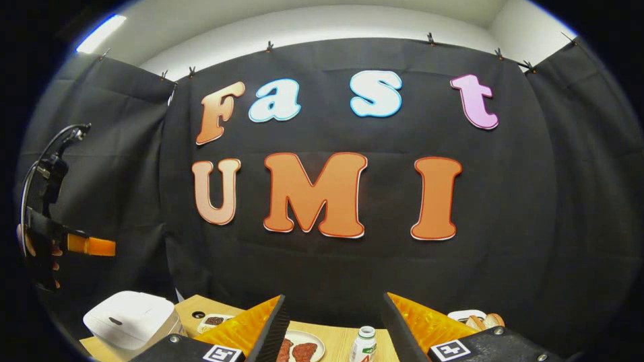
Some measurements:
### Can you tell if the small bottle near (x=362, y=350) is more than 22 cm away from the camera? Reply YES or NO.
YES

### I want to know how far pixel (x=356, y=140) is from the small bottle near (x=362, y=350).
60.0 cm

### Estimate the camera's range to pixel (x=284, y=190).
62.1 cm

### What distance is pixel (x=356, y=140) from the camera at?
58.5 cm

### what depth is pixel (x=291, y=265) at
59.4 cm

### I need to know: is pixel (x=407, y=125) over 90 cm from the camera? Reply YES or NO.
NO

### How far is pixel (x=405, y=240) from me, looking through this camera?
52.0 cm

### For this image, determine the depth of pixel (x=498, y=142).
48.4 cm

